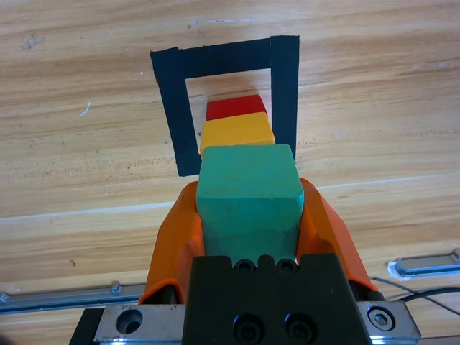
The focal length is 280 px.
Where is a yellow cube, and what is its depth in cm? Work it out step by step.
Position in the image: (248, 129)
Endpoints: (201, 139), (269, 126)
Span in the image = √((269 - 201)² + (139 - 126)²) = 69 px
Real span ≈ 3.9 cm
Depth = focal length · real span / span in the image = 280 · 3.9 / 69 = 15.8 cm
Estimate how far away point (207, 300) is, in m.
0.068
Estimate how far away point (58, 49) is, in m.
0.190
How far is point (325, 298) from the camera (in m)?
0.067
